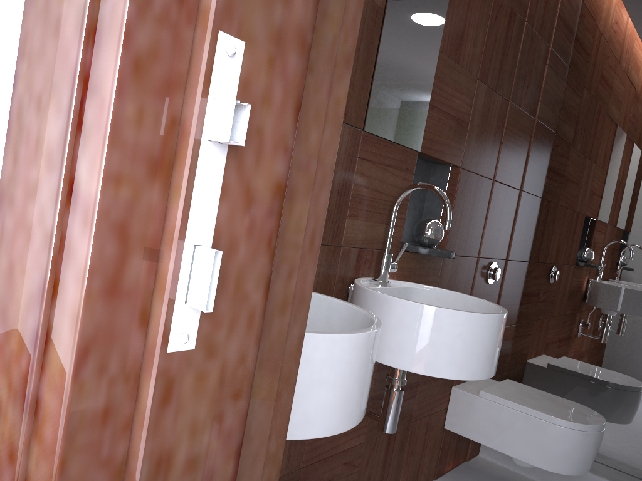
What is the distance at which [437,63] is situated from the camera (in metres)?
1.73

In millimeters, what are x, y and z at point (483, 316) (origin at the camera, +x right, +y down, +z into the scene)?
(388, 183, 1333)

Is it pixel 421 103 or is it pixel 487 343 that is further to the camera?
pixel 421 103

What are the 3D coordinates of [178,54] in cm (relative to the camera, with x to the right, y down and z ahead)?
(-6, -8, 23)

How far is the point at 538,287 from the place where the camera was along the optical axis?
2702 millimetres

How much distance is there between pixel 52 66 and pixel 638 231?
106 inches

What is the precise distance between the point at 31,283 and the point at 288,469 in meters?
1.41

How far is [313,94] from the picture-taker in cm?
32

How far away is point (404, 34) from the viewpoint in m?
1.56

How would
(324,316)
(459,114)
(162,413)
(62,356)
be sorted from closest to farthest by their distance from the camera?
(62,356) < (162,413) < (324,316) < (459,114)

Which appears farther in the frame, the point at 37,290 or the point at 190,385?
the point at 190,385

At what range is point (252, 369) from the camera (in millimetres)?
281

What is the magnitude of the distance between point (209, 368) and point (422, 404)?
6.49ft

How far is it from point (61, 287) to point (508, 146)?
2271 millimetres

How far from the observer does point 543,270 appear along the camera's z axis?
8.83 ft

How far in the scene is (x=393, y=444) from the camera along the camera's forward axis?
197cm

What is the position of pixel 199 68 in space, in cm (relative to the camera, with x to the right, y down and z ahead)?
(-5, -7, 23)

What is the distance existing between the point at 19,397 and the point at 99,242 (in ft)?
0.26

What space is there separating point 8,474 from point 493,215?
2.23 meters

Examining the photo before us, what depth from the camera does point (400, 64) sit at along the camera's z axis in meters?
1.57

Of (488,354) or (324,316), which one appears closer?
(324,316)

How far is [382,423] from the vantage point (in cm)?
155

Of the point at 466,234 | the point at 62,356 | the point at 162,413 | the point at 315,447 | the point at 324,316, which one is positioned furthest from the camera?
the point at 466,234
